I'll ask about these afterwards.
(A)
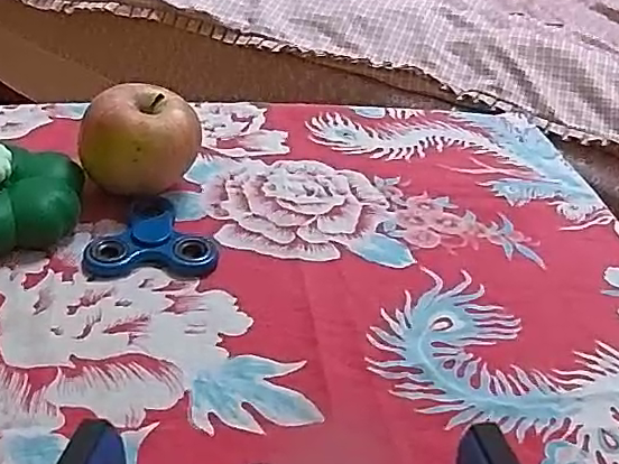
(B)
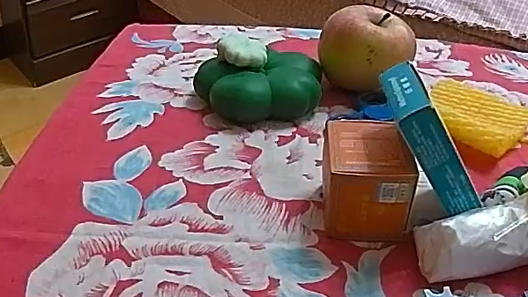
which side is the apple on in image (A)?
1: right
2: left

2

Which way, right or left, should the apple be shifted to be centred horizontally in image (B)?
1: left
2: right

1

